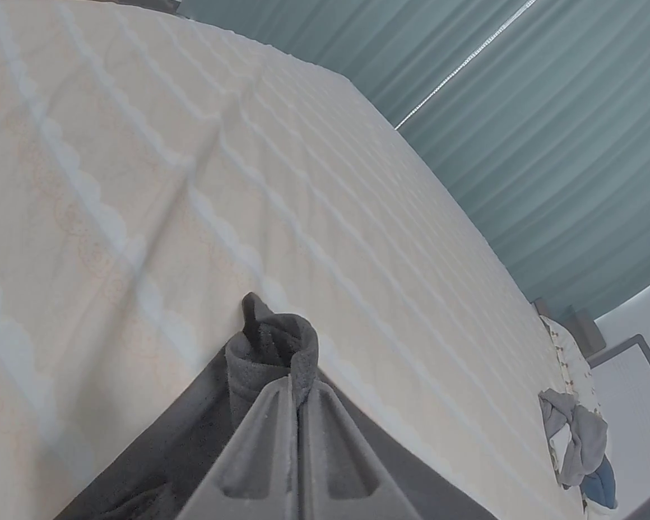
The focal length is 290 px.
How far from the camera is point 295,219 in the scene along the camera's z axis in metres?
0.276

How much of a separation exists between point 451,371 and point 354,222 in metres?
0.221

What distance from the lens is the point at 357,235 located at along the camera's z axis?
0.347 m

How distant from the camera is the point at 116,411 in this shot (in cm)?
10.2

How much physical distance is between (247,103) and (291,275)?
0.260 meters

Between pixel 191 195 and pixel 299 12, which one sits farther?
pixel 299 12

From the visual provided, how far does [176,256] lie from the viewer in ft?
0.542

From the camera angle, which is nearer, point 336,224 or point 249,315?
point 249,315

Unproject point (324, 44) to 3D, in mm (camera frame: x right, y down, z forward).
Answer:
(21, -1124, 1287)

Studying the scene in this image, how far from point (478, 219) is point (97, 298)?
1617 millimetres

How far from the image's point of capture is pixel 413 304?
1.165ft

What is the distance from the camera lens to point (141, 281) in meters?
0.141

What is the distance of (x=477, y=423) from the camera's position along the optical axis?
1.030ft

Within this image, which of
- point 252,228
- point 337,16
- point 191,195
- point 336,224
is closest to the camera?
point 191,195

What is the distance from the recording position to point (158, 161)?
190mm

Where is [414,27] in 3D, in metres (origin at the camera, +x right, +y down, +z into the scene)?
(0.459, -1.101, 1.123)

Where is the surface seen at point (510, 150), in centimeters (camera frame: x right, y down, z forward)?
(91.7, -51.3, 123.4)

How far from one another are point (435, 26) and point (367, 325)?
150.8 centimetres

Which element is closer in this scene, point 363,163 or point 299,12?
point 363,163

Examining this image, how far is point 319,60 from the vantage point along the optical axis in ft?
4.370

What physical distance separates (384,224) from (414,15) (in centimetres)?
134.4

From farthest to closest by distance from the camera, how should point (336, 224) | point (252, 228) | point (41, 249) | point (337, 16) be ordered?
point (337, 16), point (336, 224), point (252, 228), point (41, 249)

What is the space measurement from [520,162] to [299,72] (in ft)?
3.917
